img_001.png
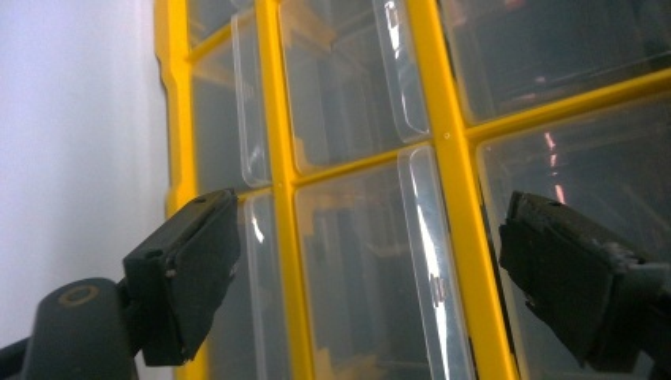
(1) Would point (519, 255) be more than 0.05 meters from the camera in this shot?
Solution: yes
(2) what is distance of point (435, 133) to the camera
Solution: 0.149 meters
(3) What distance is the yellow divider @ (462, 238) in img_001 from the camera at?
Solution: 0.139 meters
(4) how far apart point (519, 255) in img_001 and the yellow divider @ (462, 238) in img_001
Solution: 0.054 meters
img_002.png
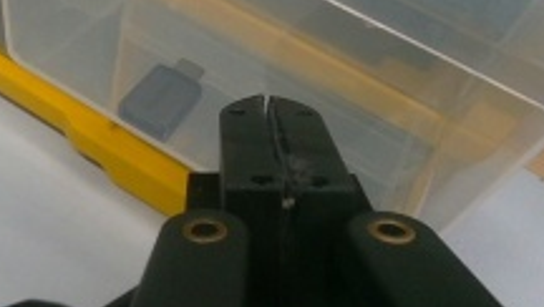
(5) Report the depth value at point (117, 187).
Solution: 0.262 meters
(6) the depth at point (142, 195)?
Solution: 0.256 meters
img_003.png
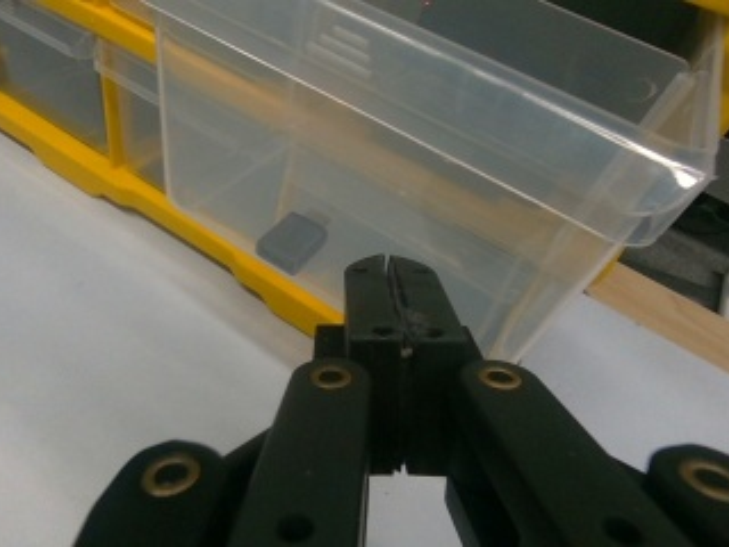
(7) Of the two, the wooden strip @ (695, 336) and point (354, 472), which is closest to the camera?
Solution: point (354, 472)
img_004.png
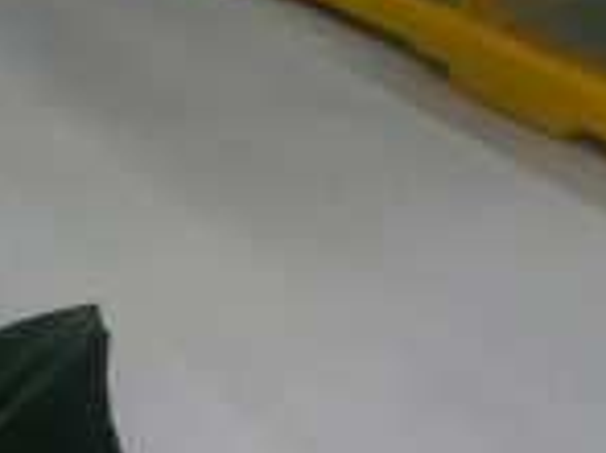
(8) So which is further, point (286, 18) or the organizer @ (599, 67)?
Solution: point (286, 18)
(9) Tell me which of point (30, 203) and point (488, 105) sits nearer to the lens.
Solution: point (30, 203)
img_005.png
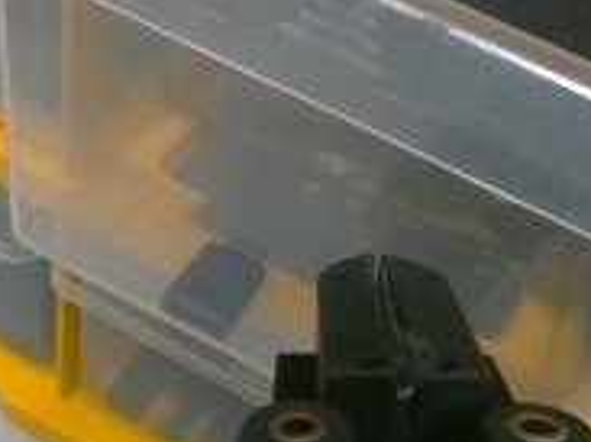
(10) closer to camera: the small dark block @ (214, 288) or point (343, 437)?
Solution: point (343, 437)
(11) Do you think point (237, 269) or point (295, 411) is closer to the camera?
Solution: point (295, 411)
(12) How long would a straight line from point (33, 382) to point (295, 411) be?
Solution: 0.178 meters
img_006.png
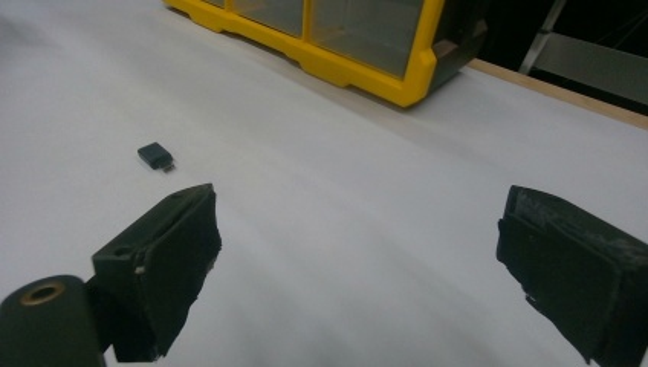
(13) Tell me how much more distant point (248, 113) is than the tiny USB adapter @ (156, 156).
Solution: 0.061 meters
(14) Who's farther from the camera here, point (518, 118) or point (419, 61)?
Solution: point (518, 118)
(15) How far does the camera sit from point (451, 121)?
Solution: 0.298 meters
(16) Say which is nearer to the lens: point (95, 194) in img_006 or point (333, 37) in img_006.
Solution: point (95, 194) in img_006
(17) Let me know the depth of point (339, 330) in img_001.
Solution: 0.174 meters
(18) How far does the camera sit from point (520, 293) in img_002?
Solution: 0.301 meters
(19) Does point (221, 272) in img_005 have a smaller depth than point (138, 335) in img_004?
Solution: yes
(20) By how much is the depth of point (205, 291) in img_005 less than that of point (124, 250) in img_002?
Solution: 0.093 meters
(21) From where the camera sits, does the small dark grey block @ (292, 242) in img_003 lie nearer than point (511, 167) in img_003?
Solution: no
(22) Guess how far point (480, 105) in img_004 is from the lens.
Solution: 0.352 meters
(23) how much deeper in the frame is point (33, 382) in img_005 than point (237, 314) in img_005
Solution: 0.078 meters
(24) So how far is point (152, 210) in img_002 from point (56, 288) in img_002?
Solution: 0.057 meters
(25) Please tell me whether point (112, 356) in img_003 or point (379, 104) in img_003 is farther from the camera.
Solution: point (112, 356) in img_003
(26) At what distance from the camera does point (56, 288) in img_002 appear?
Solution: 0.224 meters
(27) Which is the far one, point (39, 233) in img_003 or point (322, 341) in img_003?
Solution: point (39, 233) in img_003
